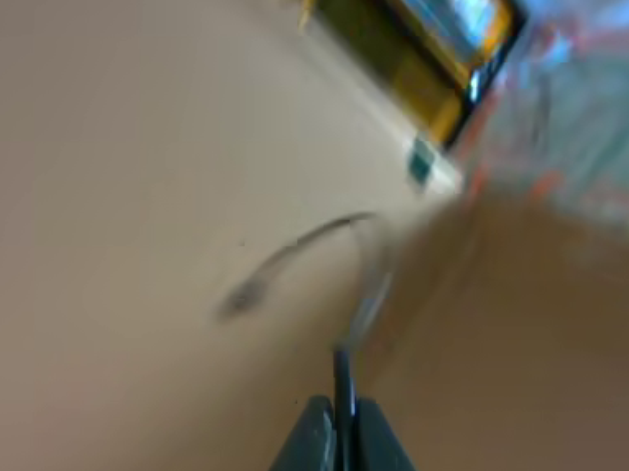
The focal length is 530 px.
Determine whether pixel 146,32 is positioned farther from the camera than pixel 161,406.

No.

Pixel 422,315 — depth? Use a full sentence.

The camera sees pixel 422,315 at a depth of 25.6 inches.

depth from camera for pixel 217,209
Use a full sentence.

From the viewpoint of this photo, pixel 217,209 is 17.6 inches away.

Check which of pixel 174,265 and pixel 486,416 is farther from the camera. Use a full sentence.

Comparing how far pixel 174,265 and pixel 486,416 are from the camera, the farther is pixel 486,416.

What's the depth of pixel 202,150 in this frame? Use a full sentence.

From the lens, pixel 202,150 is about 16.6 inches away.

Now find how far pixel 217,209 is from pixel 202,150. Use a full sentence.

The vector from pixel 202,150 to pixel 217,209 has a length of 2.0 inches.

Checking: how far is pixel 146,32 from pixel 174,265? Use a full sentence.

Between pixel 146,32 and pixel 174,265, the distance is 7.1 inches.

